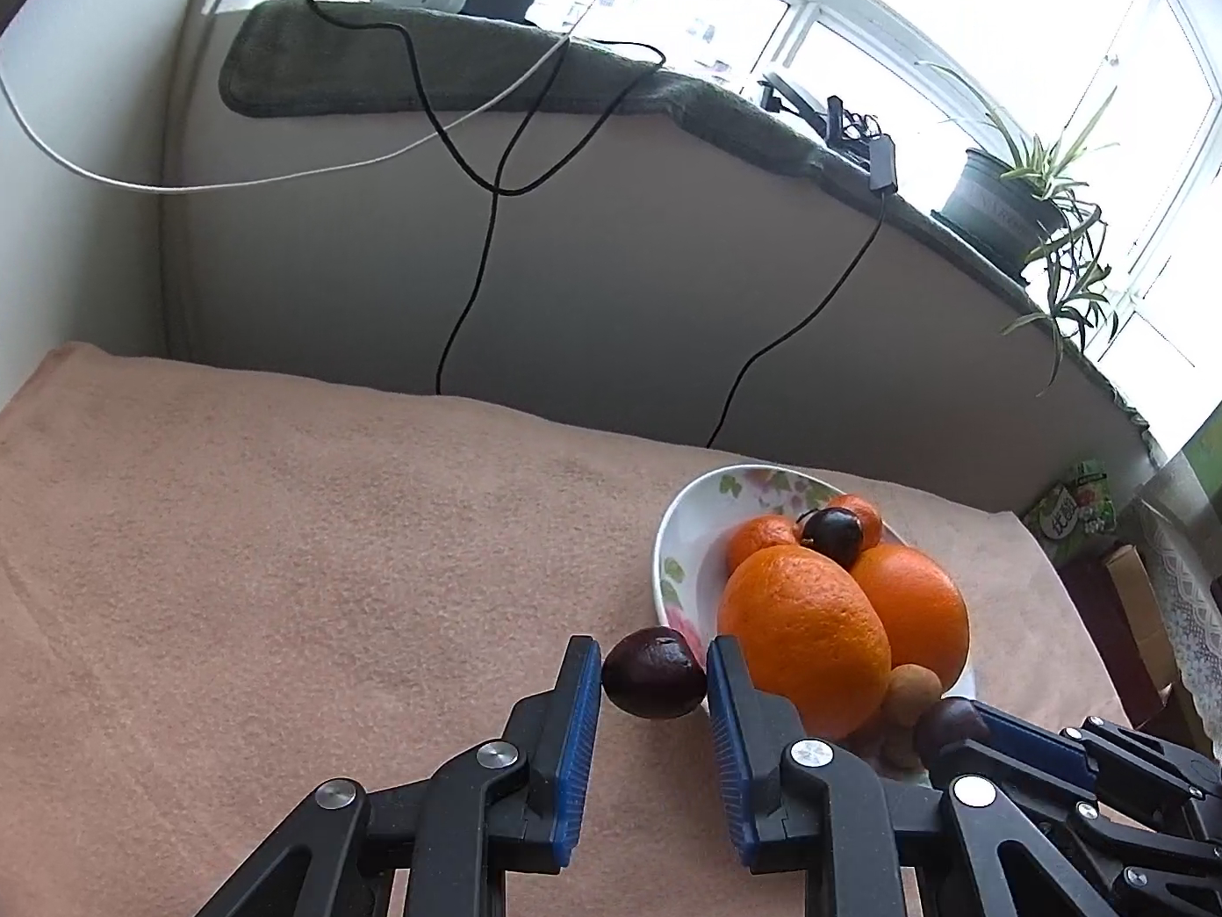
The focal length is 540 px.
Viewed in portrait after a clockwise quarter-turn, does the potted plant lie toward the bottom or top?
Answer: Bottom.
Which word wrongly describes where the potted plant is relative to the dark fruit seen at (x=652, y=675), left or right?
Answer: Left.
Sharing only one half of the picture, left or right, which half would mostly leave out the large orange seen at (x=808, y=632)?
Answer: Left.
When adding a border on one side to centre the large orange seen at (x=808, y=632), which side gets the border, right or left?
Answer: Right.
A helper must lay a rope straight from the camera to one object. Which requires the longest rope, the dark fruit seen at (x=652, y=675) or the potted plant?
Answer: The potted plant.
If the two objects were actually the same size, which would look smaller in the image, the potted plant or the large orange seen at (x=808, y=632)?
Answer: The potted plant.
